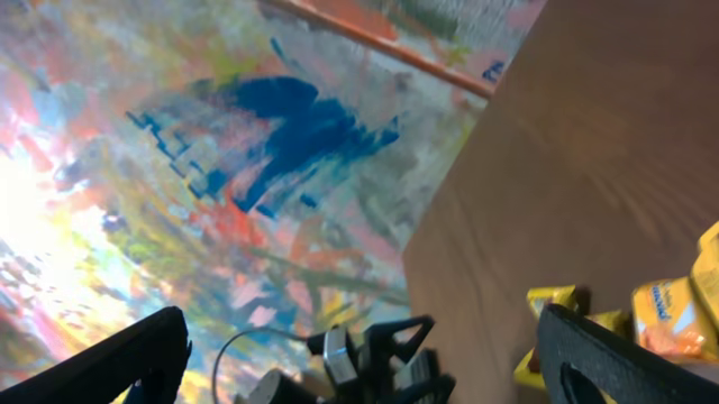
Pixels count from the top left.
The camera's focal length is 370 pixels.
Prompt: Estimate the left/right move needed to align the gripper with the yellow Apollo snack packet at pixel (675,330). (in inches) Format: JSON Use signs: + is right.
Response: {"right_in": 9}

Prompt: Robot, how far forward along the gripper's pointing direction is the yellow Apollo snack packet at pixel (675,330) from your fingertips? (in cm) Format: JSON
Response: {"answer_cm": 14}

